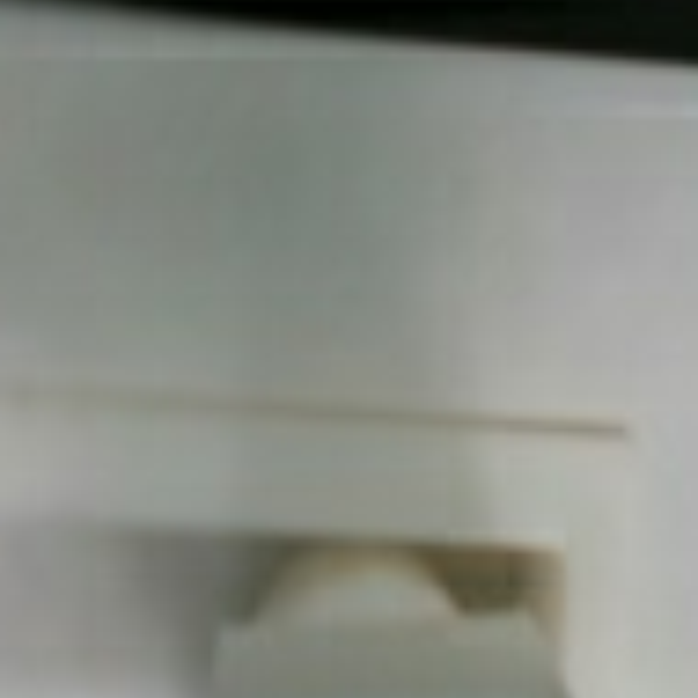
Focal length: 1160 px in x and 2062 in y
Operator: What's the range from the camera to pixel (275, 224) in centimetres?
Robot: 11.3
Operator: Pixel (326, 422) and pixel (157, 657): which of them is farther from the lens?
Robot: pixel (157, 657)
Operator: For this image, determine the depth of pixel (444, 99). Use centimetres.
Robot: 11.3
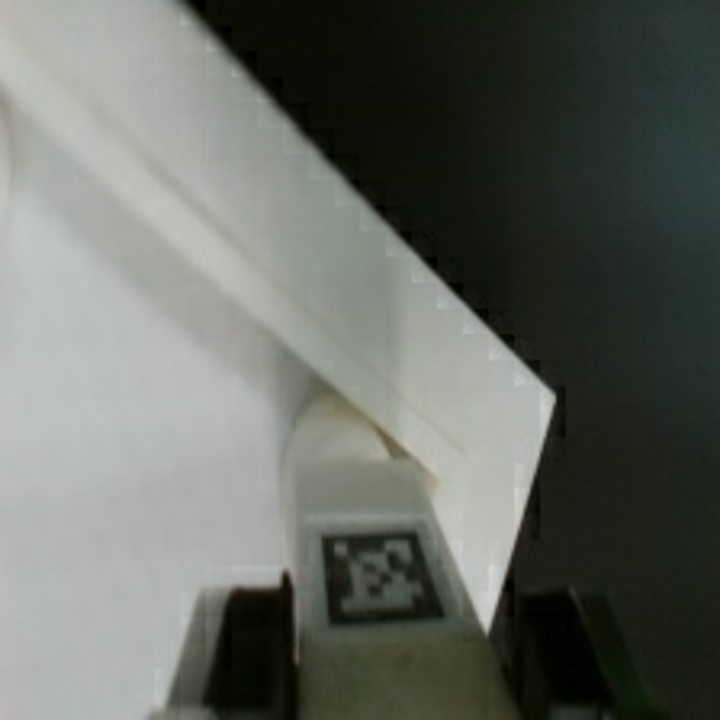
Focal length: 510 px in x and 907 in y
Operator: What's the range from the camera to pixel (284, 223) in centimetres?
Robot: 12.2
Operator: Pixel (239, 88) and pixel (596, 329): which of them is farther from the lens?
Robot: pixel (596, 329)
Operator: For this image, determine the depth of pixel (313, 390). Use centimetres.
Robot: 15.4
